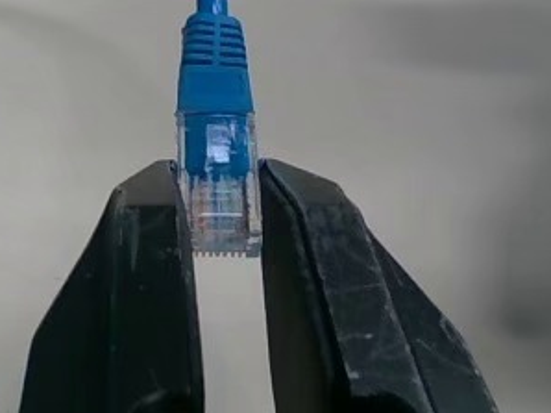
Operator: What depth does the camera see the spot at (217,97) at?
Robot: Looks like 10.8 centimetres.
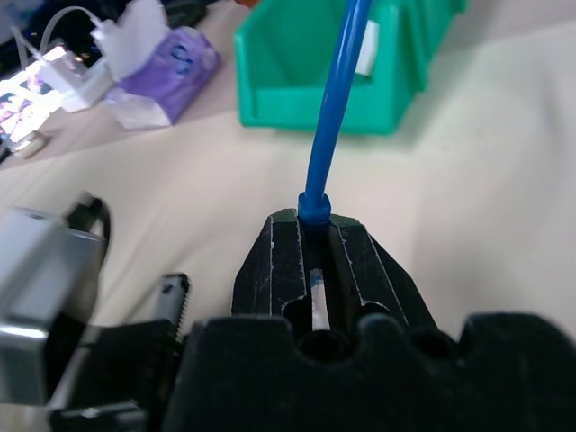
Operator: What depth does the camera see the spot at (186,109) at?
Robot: Looks like 38.8 centimetres.
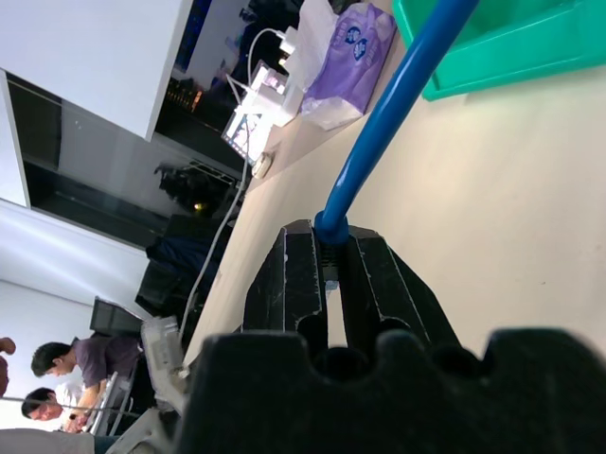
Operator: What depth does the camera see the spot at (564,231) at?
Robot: Looks like 16.2 centimetres.
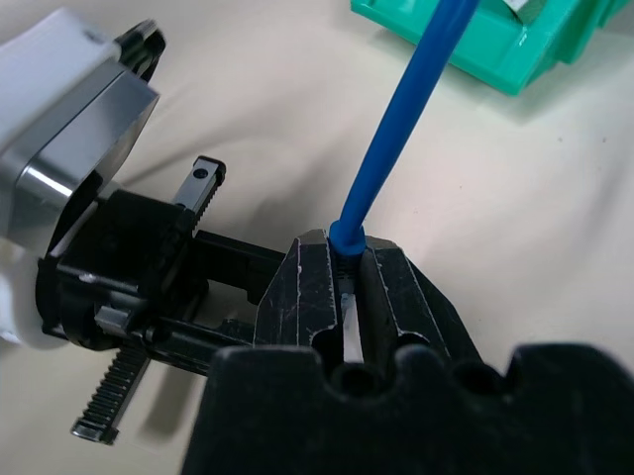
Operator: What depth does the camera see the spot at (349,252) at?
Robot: Looks like 9.9 centimetres.
